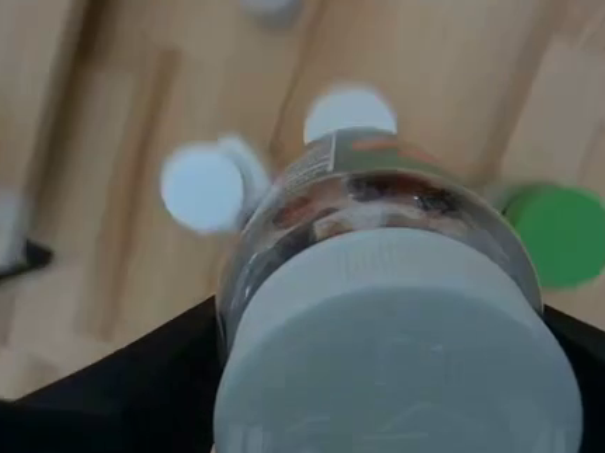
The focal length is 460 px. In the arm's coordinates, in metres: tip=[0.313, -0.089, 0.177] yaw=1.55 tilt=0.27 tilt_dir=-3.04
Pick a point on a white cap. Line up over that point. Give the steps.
White cap: pixel (302, 310)
Where the gripper would land: (375, 318)
Error right in the picture ≈ -0.012 m
Error up in the picture ≈ 0.014 m
Picture right, in the arm's axes = (cos(yaw), sin(yaw)) = (cos(1.55), sin(1.55)) = (0.021, 1.000)
Picture up, in the arm's axes = (-sin(yaw), cos(yaw)) = (-1.000, 0.021)
Move = error right * picture right + error up * picture up = -0.012 * (0.021, 1.000) + 0.014 * (-1.000, 0.021) = (-0.014, -0.012) m
Goal = tip + move = (0.313, -0.089) + (-0.014, -0.012) = (0.299, -0.101) m
Distance to move = sqrt((-0.014)^2 + (-0.012)^2) = 0.018 m
Lined up to begin with (within 0.02 m)? 0.018 < 0.02, so yes
